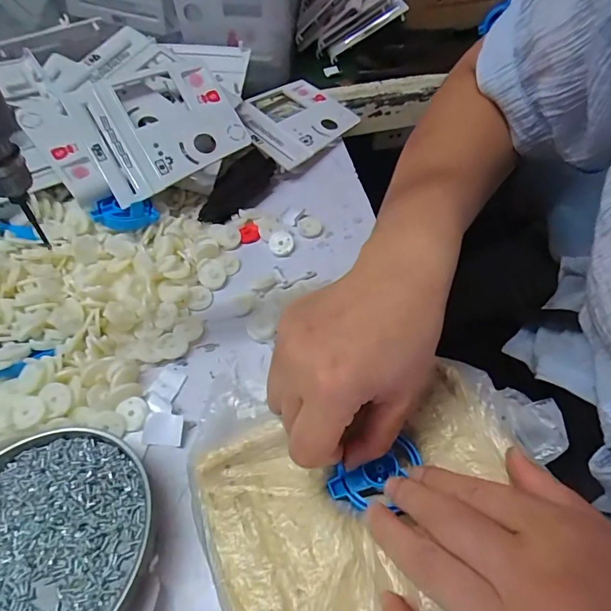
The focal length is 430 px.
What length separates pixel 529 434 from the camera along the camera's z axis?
0.847 ft

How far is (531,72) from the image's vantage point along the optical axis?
0.890 ft

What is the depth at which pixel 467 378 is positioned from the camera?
27.3 cm

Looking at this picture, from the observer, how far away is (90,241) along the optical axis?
379 mm

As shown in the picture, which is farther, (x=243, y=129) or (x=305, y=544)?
(x=243, y=129)

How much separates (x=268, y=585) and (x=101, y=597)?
94 mm

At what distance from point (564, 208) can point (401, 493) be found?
770mm

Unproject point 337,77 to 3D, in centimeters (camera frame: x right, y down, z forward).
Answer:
(4.4, -31.5, 59.9)

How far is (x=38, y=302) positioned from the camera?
1.094ft

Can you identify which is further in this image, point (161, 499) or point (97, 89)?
point (97, 89)

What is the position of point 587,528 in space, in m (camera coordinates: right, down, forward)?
(0.110, 0.087, 0.169)

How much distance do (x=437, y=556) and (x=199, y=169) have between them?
0.362 metres

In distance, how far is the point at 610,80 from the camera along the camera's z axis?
227 mm

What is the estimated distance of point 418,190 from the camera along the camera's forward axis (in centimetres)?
26.7

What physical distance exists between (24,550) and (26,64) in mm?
427

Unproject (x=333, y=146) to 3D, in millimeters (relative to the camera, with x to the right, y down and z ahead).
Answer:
(33, -185, 502)

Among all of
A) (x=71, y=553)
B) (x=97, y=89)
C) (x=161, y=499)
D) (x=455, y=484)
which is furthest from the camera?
(x=97, y=89)

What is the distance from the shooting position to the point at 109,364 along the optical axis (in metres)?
0.311

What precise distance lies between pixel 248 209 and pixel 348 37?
0.359 m

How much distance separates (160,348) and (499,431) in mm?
244

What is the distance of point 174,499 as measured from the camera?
0.901 ft

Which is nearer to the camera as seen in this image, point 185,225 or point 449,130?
point 449,130

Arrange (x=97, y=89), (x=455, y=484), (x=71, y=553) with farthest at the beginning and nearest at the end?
(x=97, y=89) > (x=71, y=553) > (x=455, y=484)
